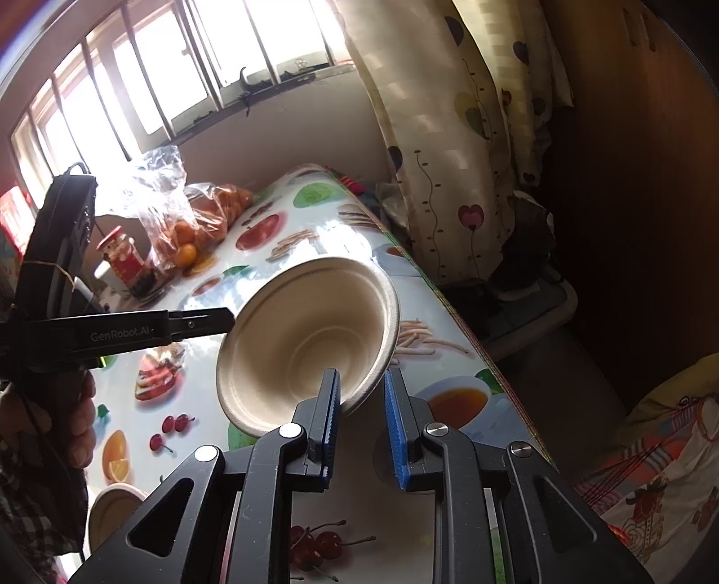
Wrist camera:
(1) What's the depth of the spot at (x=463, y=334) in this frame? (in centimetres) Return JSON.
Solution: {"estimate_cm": 18.9}
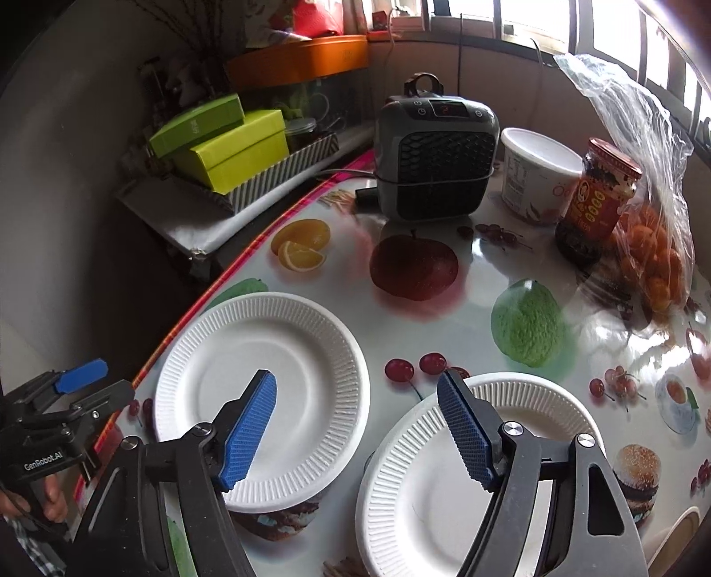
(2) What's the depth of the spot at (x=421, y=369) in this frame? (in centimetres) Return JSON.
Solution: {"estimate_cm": 19.0}
